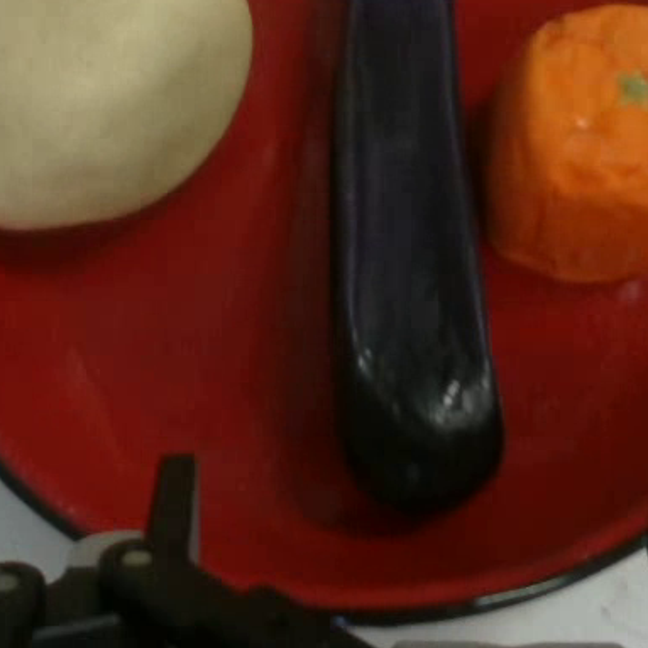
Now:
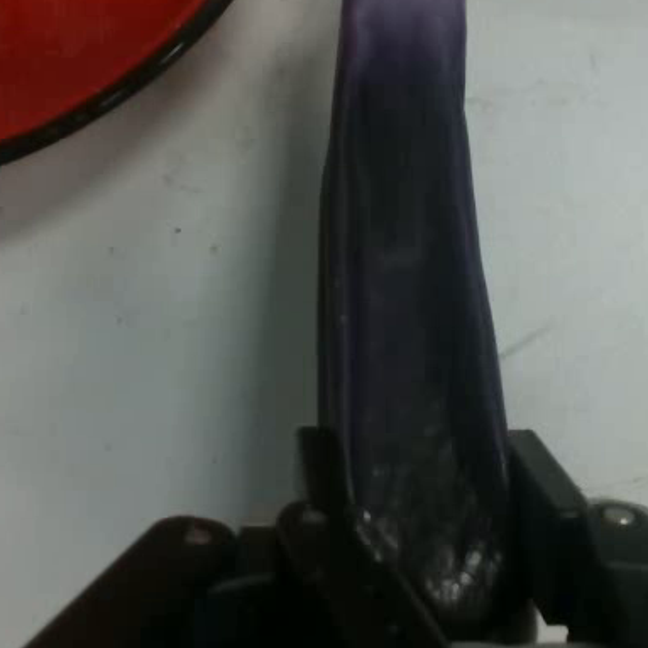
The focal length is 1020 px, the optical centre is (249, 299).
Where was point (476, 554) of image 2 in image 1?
moved
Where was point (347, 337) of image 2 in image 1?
moved
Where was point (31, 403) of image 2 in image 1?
out of view
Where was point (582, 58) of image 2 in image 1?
out of view
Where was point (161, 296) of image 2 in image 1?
out of view
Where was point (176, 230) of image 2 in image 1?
out of view
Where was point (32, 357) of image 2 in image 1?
out of view
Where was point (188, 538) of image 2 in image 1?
on the gripper
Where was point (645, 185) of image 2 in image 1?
out of view
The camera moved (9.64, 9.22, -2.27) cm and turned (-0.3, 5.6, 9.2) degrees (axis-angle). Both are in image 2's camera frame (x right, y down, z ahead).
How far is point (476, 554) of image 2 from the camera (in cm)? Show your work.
Same point in image 1: it moved, so can't triangulate
Depth by eye ~ 15.8 cm
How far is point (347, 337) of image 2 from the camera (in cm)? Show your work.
Same point in image 1: it moved, so can't triangulate
Depth by eye ~ 18.0 cm
